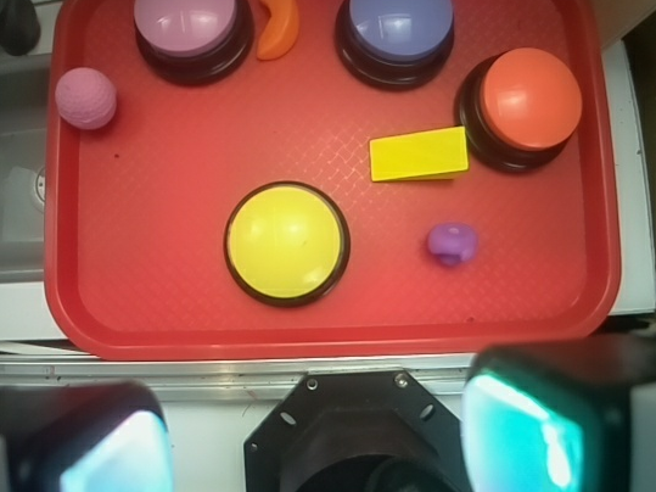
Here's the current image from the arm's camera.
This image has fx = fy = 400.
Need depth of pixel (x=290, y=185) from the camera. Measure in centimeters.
26.9 centimeters
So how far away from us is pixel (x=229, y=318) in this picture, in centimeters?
28.3 centimeters
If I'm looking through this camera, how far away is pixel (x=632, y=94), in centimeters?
31.1 centimeters
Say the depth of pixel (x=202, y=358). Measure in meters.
0.271 meters
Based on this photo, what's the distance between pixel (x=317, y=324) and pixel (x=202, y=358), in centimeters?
8.3 centimeters
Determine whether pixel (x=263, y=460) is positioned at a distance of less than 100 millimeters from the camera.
Nope
